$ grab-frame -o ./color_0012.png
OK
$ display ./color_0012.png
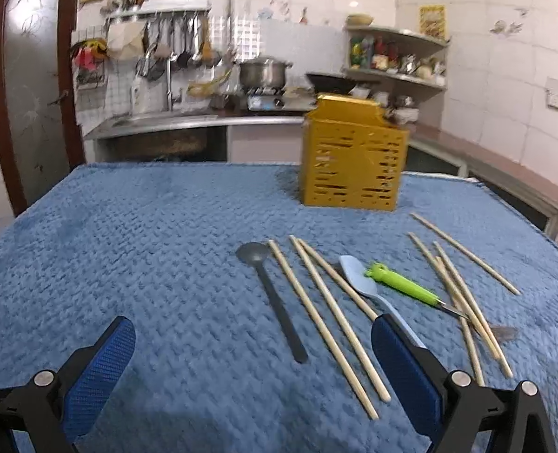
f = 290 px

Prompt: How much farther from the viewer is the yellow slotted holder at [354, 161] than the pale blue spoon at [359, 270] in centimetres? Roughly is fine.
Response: About 12 cm further away.

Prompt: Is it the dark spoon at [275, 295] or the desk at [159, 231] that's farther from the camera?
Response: The desk sits farther back.

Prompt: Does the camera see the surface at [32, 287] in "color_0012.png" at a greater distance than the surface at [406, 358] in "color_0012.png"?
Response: yes

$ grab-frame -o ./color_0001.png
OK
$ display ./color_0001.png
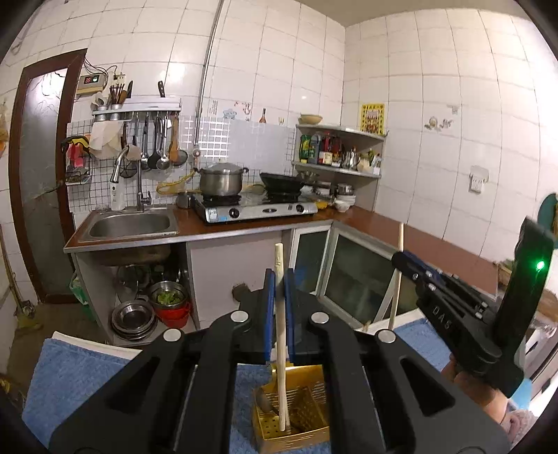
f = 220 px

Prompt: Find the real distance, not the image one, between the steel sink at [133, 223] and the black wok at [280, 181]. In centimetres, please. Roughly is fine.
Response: Roughly 90 cm in a straight line.

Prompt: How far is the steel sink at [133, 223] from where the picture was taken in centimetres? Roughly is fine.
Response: The steel sink at [133, 223] sits about 94 cm away.

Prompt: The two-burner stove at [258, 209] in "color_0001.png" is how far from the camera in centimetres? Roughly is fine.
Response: That's 116 cm.

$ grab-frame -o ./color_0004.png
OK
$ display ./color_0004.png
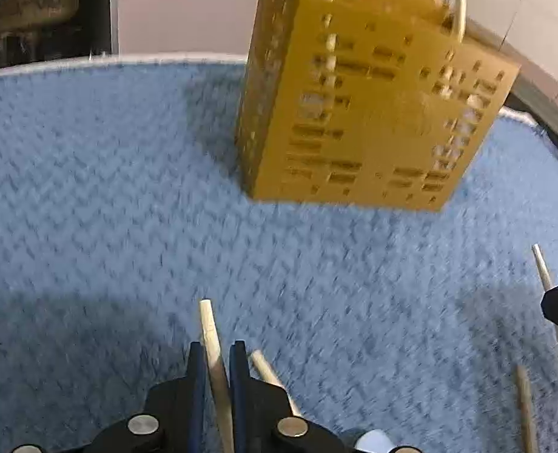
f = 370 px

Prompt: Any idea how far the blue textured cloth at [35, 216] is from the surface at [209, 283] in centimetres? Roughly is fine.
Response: The distance is about 11 cm.

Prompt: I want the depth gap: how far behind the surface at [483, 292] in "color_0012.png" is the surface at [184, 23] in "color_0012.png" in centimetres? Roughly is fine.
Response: I'd say 99 cm.

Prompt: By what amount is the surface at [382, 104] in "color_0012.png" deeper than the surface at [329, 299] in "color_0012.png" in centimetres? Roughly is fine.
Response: 161 cm farther.

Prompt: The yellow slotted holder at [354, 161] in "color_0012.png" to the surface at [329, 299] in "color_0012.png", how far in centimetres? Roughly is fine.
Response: Best guess: 23 cm.

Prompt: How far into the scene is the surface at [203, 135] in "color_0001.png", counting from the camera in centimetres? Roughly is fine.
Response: Somewhere near 132 cm.

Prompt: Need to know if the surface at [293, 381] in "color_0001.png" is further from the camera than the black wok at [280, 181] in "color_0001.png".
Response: no

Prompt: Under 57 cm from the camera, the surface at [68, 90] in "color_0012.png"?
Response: no

